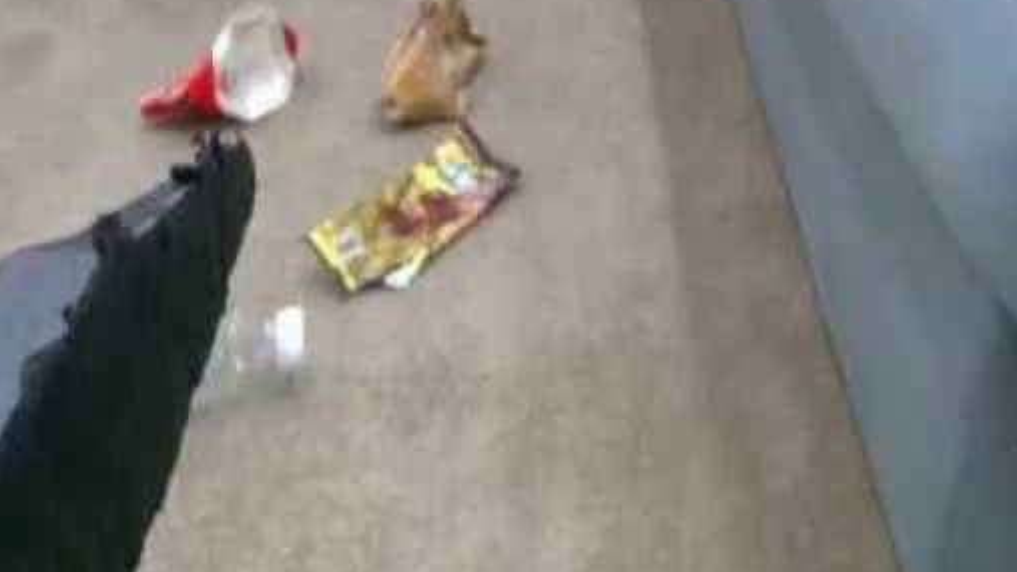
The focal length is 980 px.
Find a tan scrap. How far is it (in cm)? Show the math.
Pixel: (432, 59)
Edges: (396, 43), (477, 72)
Apparent span = √((477 − 396)² + (72 − 43)²) = 86 px
Physical span ≈ 9.1 cm
Distance = focal length × physical span / apparent span = 980 × 9.1 / 86 = 103.7 cm
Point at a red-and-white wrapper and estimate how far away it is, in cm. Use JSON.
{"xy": [221, 67], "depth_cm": 94.1}
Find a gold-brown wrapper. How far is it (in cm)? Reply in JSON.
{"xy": [410, 211], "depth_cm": 85.2}
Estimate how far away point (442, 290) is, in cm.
79.7
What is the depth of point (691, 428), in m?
0.706
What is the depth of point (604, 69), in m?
1.118
